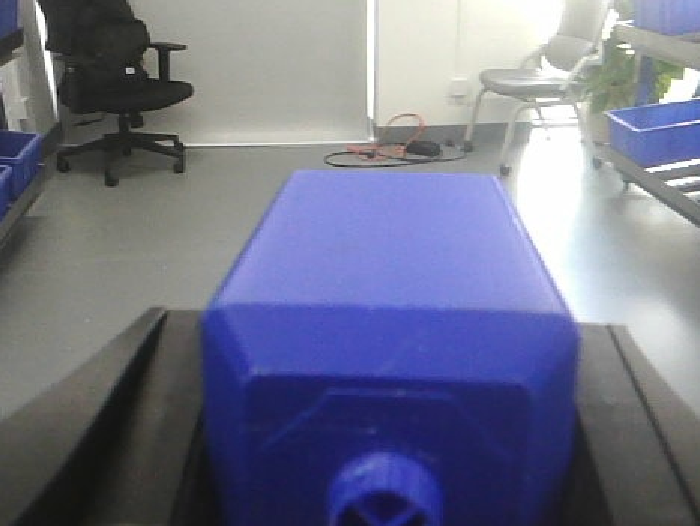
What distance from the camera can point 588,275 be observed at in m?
2.362

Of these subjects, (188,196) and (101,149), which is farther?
(101,149)

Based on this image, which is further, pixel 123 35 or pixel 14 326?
pixel 123 35

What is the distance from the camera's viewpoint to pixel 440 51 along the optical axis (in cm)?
350.7

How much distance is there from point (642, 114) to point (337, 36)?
1462 millimetres

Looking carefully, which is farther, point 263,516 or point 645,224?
point 645,224

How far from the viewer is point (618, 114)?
2878mm

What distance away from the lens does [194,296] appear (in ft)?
7.458

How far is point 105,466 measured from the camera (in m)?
0.082

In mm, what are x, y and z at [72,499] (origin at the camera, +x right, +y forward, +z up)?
(-26, 74, -22)

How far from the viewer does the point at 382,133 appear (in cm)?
363.2

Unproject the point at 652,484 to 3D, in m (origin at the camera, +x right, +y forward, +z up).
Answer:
(0.030, 0.075, -0.022)

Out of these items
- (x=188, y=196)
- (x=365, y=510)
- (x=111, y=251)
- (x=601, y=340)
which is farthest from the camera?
(x=188, y=196)

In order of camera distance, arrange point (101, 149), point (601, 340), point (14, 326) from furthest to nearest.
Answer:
1. point (101, 149)
2. point (14, 326)
3. point (601, 340)

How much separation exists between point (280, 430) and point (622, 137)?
300.7 centimetres

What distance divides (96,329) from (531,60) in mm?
2416

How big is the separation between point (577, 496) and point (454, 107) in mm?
3651

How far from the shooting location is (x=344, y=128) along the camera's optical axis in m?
3.676

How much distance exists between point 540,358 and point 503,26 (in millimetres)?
3663

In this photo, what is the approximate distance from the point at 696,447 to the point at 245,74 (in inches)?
142.66

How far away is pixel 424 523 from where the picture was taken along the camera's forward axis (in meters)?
0.077

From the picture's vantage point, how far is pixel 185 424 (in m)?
0.087

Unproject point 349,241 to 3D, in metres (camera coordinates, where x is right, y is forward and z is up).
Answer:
(0.000, 0.096, 0.003)
